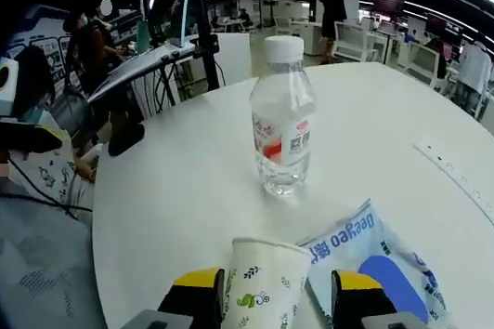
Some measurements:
Prompt: would the bottle be more than 11 cm across
True or false?
Response: False

Prompt: Tell me: the bottle or the white paper cup, which is nearer the camera?
Response: The white paper cup

Prompt: Give me the depth of the white power strip. Measure in centimetres.
Response: Approx. 30.3 cm

Prompt: Straight-line distance, the white power strip at [428, 150] to the white paper cup at [267, 275]? Measure in centimetres.
Response: Approx. 38.7 cm

